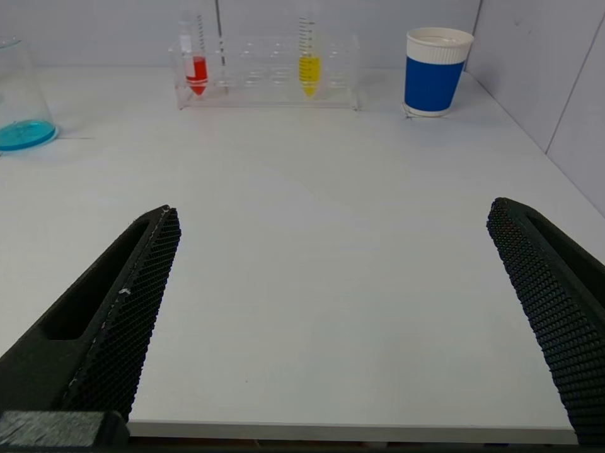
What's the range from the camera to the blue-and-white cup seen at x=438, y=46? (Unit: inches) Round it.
Estimated at 18 inches.

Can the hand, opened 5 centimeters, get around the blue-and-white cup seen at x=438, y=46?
No

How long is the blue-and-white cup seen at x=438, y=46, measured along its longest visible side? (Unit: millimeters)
I'd guess 109 millimeters.

